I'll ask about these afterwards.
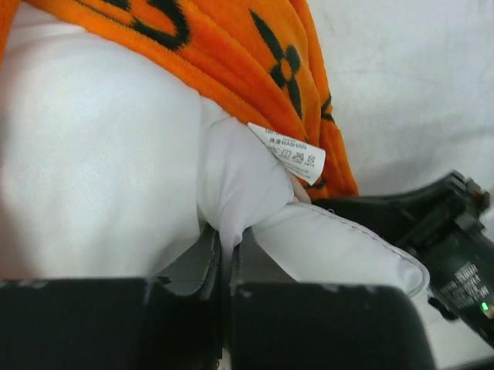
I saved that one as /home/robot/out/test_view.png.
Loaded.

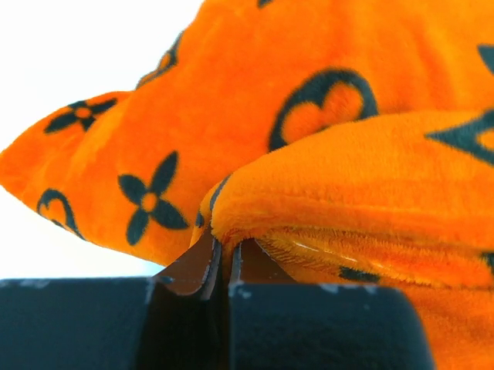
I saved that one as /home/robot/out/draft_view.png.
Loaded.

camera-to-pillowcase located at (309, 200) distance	12 cm
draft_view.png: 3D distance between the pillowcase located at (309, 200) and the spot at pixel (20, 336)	10 cm
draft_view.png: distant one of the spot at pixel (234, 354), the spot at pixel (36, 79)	the spot at pixel (36, 79)
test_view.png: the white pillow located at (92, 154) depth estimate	11 cm
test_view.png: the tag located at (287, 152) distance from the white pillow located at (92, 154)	8 cm
